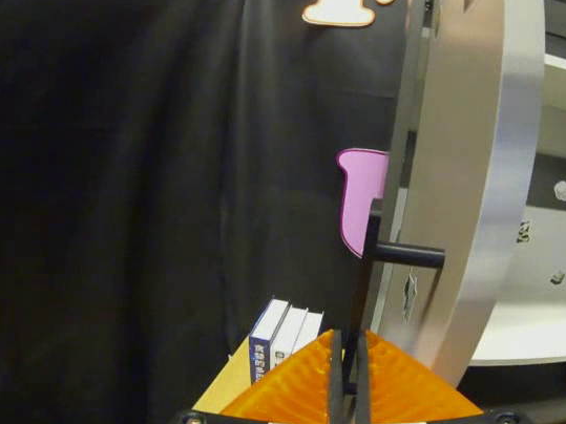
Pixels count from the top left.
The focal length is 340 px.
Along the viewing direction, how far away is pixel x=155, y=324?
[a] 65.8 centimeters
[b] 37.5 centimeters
a
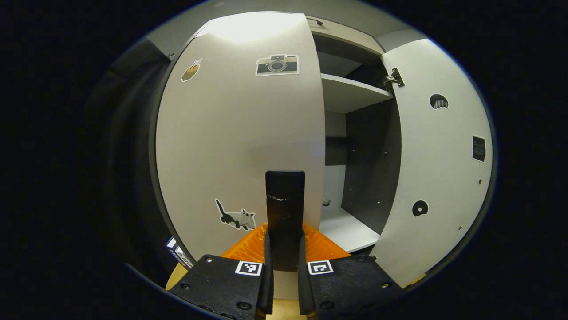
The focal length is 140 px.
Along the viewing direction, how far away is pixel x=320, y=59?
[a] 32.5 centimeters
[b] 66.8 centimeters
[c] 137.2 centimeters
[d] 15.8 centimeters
a
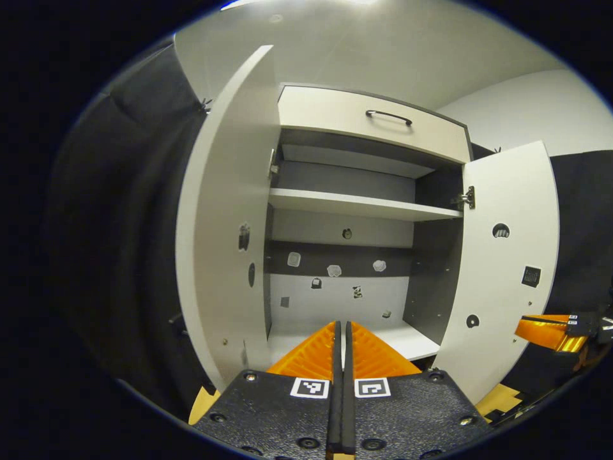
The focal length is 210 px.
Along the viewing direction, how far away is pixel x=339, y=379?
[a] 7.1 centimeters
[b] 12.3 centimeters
a
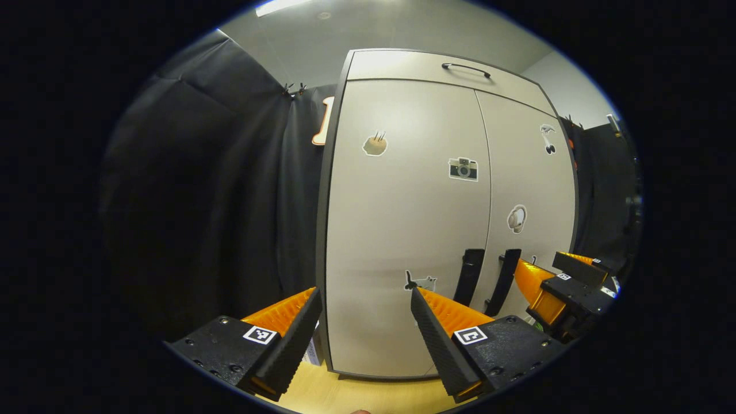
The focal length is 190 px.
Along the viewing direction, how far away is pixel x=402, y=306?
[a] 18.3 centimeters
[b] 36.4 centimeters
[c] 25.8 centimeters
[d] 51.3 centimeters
c
